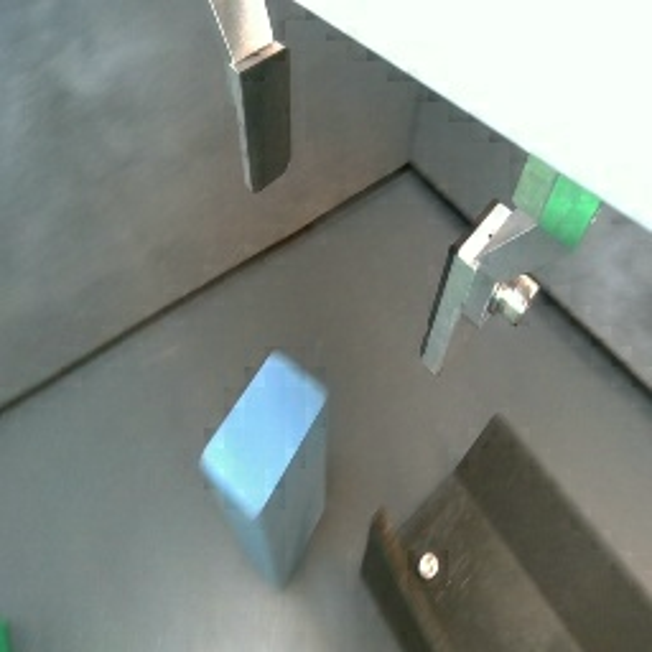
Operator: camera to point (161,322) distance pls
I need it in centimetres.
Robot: 32.5 centimetres
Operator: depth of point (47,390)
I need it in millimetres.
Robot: 296 millimetres
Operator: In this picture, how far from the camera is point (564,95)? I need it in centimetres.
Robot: 6.3 centimetres
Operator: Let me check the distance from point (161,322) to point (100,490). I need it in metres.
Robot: 0.107 metres
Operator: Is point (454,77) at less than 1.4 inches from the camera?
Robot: No
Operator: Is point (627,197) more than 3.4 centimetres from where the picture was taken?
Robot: Yes
